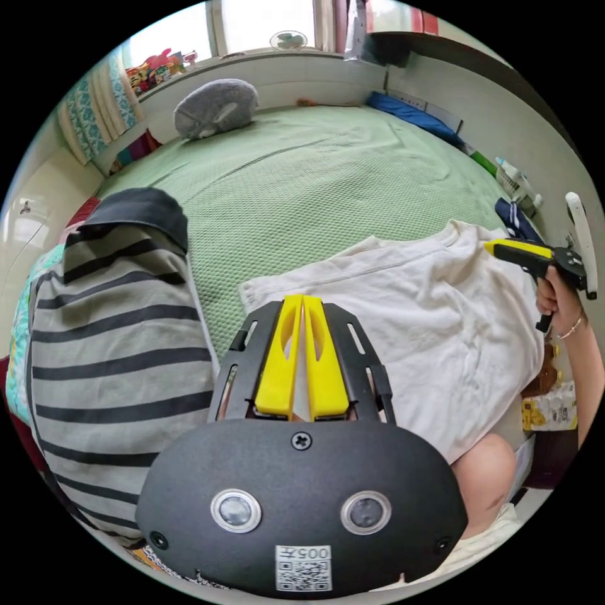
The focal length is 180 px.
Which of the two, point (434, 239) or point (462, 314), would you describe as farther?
point (434, 239)

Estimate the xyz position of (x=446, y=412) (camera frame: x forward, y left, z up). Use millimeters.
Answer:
(164, -189, -144)

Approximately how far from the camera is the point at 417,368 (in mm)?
190

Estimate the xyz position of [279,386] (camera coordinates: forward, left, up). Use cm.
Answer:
(6.8, 1.1, -3.4)

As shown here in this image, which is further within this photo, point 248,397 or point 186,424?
point 186,424

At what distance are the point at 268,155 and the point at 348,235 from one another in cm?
35.9

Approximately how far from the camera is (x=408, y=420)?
17.0cm

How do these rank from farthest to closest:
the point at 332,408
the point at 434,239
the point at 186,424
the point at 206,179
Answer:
1. the point at 206,179
2. the point at 434,239
3. the point at 186,424
4. the point at 332,408

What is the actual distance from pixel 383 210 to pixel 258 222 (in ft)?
0.734

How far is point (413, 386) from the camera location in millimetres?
183

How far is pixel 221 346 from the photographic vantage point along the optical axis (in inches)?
8.06

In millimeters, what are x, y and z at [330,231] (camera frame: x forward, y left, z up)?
(262, -39, 115)

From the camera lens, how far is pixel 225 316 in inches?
8.65

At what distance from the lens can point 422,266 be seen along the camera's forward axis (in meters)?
0.234

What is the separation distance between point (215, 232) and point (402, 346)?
337 millimetres

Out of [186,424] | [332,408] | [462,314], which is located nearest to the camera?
[332,408]

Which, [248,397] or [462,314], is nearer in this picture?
[248,397]

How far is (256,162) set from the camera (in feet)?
1.171

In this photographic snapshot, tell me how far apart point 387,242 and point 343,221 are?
0.081 m

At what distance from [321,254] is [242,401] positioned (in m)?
0.221

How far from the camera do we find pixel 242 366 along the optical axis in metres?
0.074

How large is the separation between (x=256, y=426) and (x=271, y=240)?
0.832 ft

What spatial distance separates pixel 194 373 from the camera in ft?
0.377
